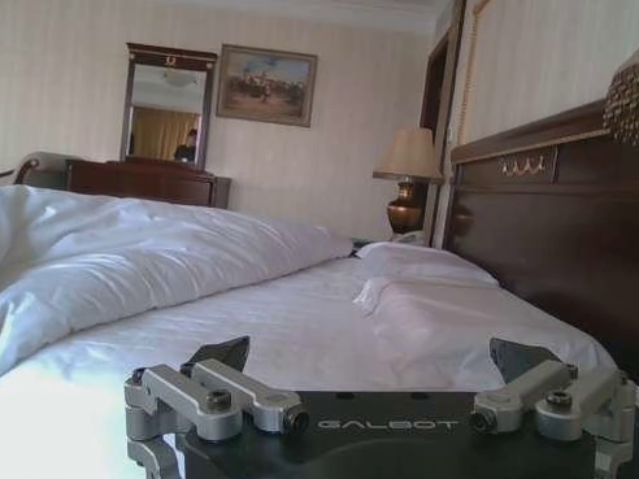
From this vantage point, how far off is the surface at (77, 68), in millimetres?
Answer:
About 4370 mm
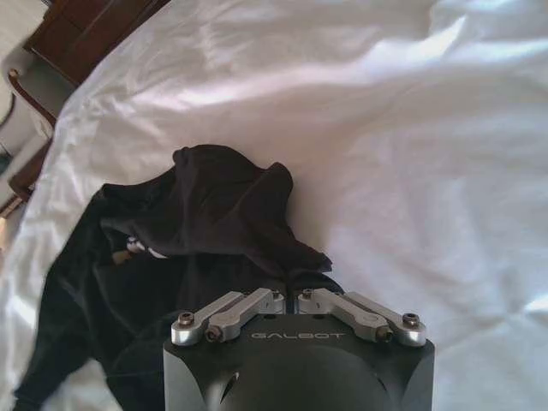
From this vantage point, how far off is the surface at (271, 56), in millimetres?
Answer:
About 487 mm
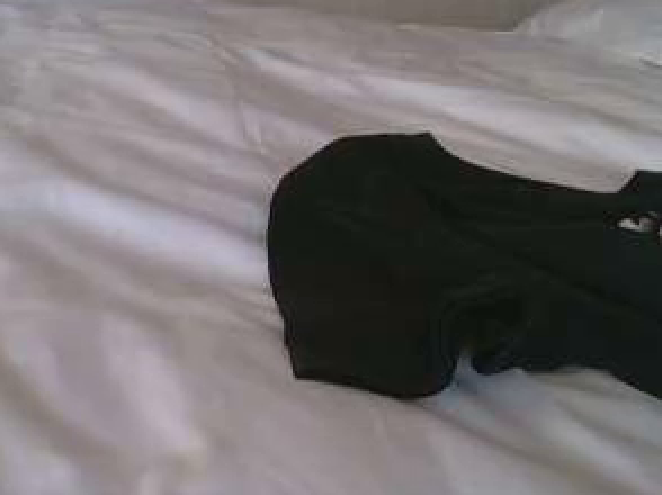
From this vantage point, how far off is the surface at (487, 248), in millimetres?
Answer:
About 477 mm
